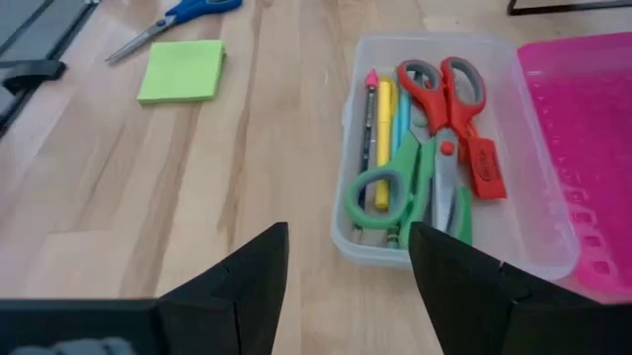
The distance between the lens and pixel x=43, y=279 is 22cm.
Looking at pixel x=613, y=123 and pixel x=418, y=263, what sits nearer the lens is pixel x=418, y=263.
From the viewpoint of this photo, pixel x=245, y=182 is 25cm away.
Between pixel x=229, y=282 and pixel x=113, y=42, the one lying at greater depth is pixel x=113, y=42.
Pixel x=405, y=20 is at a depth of 37cm.
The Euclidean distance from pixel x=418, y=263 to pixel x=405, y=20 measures 35cm.
